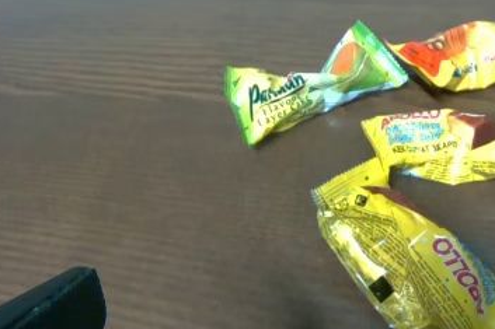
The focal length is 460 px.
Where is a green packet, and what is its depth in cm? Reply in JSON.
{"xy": [274, 100], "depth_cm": 28.9}
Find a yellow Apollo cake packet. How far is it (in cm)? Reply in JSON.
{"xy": [439, 296], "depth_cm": 19.8}
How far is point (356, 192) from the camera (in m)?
0.23
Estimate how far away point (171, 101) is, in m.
0.34
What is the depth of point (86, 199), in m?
0.28
